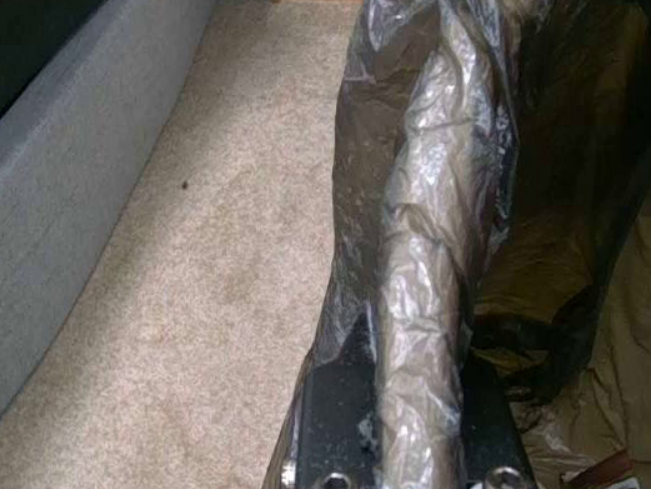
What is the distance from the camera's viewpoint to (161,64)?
981 mm

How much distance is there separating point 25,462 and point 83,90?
0.337 m

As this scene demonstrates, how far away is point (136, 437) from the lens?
67.5 centimetres

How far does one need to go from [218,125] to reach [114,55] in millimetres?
196

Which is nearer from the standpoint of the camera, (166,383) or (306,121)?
(166,383)

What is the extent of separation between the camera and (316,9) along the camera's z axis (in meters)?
1.180

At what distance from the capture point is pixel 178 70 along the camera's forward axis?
1039 mm

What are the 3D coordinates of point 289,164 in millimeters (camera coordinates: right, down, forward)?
(-53, -88, 918)

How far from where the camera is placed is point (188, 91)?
1.046 metres

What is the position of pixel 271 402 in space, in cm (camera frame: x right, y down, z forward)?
(-6.0, 13.3, 68.4)

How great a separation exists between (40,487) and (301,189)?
1.441ft

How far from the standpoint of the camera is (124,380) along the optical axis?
2.355 ft

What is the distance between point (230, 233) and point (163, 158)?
0.179 metres

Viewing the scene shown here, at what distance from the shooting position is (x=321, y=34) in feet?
3.695

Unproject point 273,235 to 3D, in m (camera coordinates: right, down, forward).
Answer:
(-0.070, -0.008, 0.835)

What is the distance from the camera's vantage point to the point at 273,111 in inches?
39.31

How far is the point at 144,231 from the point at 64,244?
0.123 m

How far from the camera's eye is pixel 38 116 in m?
0.697

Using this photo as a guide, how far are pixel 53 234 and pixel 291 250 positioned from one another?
29.0cm
